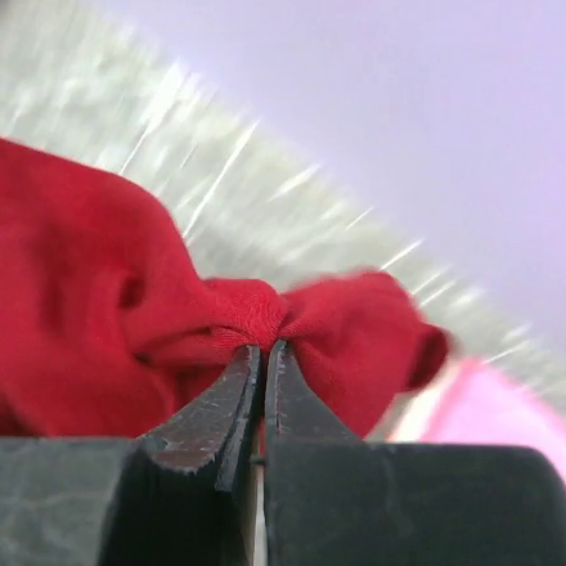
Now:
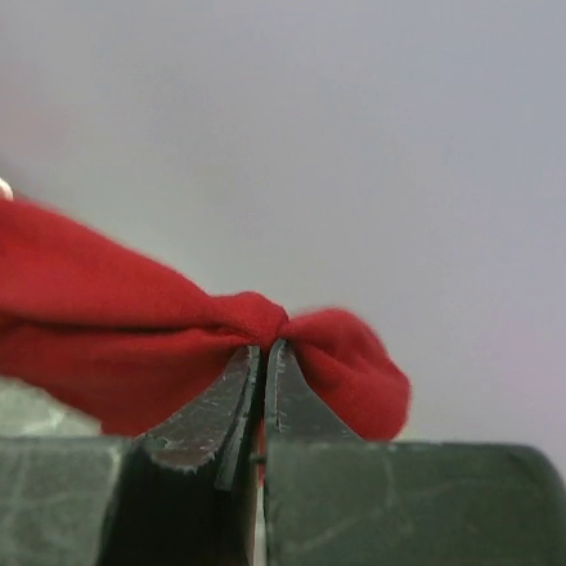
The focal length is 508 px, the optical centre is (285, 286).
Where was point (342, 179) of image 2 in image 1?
out of view
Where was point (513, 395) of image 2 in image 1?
out of view
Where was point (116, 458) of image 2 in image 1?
on the gripper
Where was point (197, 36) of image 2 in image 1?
out of view
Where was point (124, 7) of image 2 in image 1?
out of view
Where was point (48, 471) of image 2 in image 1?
on the gripper
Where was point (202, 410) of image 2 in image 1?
on the gripper
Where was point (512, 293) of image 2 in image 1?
out of view
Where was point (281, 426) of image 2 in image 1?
on the gripper
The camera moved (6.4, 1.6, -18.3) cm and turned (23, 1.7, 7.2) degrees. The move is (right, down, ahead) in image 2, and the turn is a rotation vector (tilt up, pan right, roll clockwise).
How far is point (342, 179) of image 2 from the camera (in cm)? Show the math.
In image 1: out of view, so can't triangulate
Estimated depth ~ 54.3 cm
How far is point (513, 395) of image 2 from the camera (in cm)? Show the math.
In image 1: out of view, so can't triangulate
Estimated depth ~ 61.3 cm
